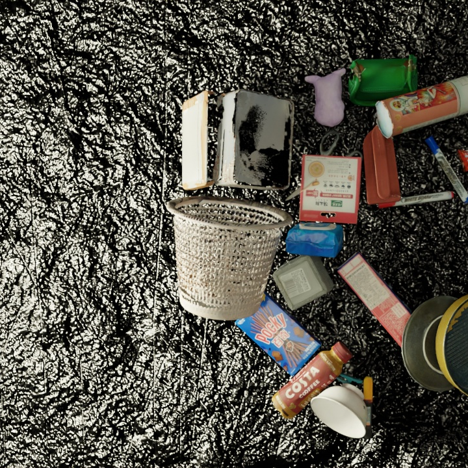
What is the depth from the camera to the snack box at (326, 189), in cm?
114.8
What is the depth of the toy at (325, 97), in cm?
116.0
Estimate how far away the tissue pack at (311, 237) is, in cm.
110.6
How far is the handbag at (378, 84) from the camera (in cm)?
111.2
